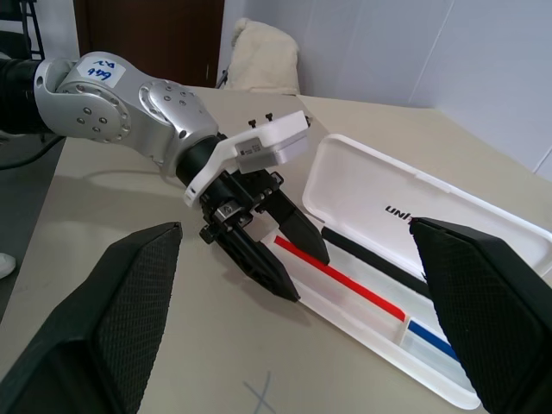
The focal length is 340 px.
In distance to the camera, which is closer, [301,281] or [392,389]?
[392,389]

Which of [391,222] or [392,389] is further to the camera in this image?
[391,222]

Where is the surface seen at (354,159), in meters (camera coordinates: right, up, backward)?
(0.069, 0.040, -0.280)

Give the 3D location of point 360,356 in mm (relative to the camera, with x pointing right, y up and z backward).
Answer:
(65, -107, -241)

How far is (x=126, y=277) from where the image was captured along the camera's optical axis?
6.7 centimetres

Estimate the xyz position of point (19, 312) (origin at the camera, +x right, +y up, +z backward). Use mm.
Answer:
(-168, -71, -223)

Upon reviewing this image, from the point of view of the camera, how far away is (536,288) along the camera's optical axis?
0.205 ft

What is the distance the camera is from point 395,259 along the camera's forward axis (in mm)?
317

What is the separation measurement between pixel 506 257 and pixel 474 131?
0.802 metres

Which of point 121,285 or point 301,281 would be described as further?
point 301,281

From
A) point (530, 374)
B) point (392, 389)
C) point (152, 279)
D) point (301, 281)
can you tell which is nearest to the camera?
point (530, 374)

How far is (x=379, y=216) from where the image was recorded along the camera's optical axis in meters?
0.301

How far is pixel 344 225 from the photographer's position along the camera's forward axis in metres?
0.329

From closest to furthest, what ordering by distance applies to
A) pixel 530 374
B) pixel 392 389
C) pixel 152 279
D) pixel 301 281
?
pixel 530 374 < pixel 152 279 < pixel 392 389 < pixel 301 281

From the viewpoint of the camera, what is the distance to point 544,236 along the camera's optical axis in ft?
0.754

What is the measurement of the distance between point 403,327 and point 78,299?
0.870ft

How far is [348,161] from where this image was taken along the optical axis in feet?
0.934

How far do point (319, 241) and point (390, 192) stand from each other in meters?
0.071

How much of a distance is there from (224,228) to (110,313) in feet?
0.620

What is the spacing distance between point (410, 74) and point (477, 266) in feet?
3.076

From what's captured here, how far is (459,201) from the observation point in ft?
0.820

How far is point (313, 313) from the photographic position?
265 mm

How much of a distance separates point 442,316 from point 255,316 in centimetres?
18.9
